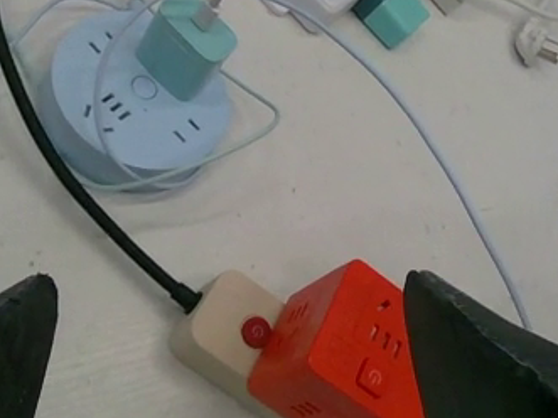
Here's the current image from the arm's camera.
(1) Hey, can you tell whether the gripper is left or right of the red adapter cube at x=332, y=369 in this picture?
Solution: left
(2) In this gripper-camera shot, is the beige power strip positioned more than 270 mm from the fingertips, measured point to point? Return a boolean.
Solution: False
